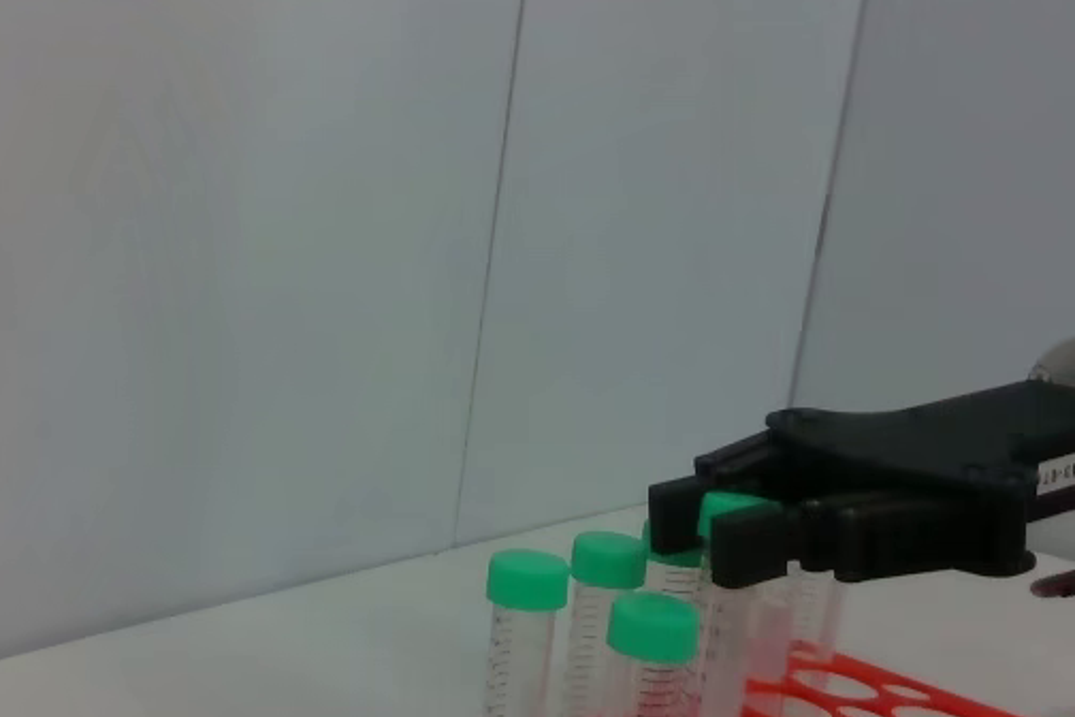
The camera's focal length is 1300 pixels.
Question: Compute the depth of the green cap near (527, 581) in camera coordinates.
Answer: The depth is 0.330 meters.

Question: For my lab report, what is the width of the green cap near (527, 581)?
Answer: 0.021 meters wide.

